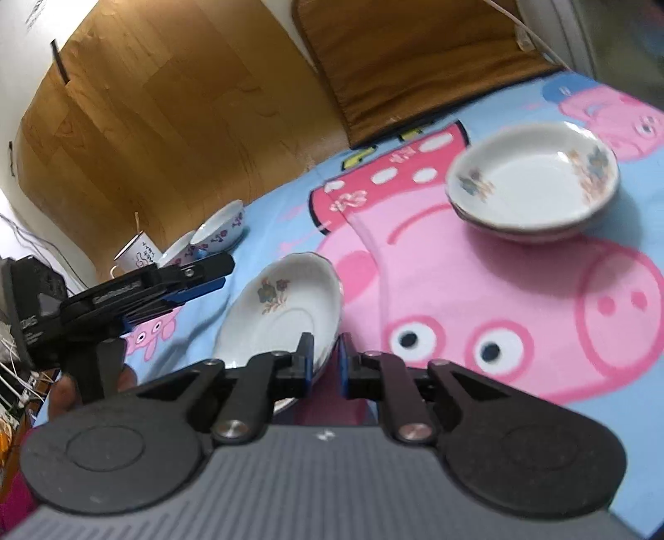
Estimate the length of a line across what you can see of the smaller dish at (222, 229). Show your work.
Actual size ~ 7.3 cm
Opposite edges: (202, 250), (243, 208)
Size in pixels = sqrt((243 - 202)**2 + (250 - 208)**2) = 59 px
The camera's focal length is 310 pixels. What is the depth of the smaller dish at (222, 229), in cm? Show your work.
Distance = focal length * actual size / size in pixels = 310 * 7.3 / 59 = 38.4 cm
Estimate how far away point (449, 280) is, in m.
0.17
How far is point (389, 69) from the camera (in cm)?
40.0
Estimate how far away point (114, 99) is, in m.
0.43
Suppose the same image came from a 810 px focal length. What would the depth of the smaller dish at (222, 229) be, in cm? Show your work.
Distance = focal length * actual size / size in pixels = 810 * 7.3 / 59 = 100.2 cm
